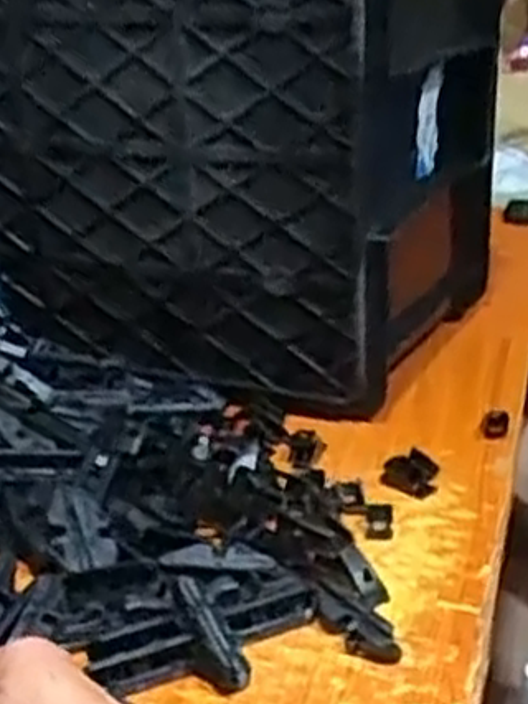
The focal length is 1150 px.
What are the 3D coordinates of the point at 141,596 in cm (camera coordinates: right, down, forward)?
(-7.2, 14.3, 66.8)

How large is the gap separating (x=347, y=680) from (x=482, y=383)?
505 millimetres

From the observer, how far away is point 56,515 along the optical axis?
0.728 m

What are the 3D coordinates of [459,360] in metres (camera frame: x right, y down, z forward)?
(0.182, 0.008, 1.079)

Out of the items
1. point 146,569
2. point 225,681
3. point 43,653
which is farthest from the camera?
point 146,569

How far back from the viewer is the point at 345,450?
0.854m

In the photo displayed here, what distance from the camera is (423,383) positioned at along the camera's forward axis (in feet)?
3.257

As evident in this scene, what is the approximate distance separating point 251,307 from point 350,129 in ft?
0.510

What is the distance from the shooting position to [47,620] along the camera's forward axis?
0.651 meters

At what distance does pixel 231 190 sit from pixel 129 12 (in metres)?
0.150

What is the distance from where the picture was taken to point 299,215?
874 millimetres

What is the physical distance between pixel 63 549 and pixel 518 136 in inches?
68.78

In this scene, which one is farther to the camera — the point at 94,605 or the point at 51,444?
the point at 51,444

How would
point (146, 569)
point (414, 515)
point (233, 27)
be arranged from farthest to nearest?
point (233, 27) → point (414, 515) → point (146, 569)

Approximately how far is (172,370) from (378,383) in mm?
178

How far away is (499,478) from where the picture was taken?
82.0 cm

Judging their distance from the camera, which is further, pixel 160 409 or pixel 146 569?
pixel 160 409

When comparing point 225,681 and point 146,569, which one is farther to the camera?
point 146,569

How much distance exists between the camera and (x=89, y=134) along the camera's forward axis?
924 millimetres

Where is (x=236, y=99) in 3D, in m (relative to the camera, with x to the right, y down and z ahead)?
(-0.020, -0.184, 0.872)

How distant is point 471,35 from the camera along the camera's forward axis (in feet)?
3.393

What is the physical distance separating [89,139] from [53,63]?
0.201ft

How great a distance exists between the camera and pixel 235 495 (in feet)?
2.554
